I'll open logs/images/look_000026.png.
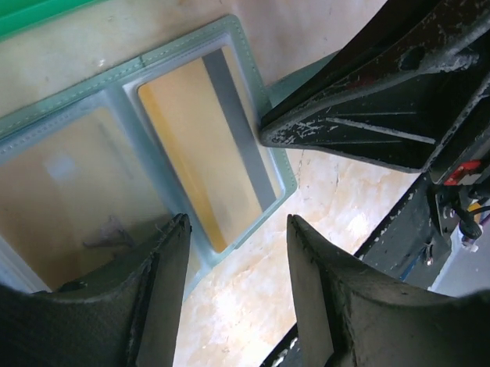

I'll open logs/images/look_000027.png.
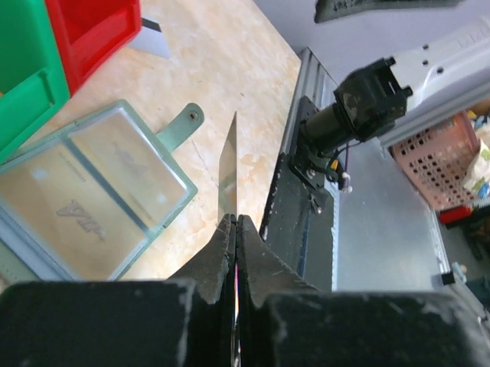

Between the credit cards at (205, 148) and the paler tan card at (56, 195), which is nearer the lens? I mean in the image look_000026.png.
the paler tan card
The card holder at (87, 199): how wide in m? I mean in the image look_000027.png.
0.100 m
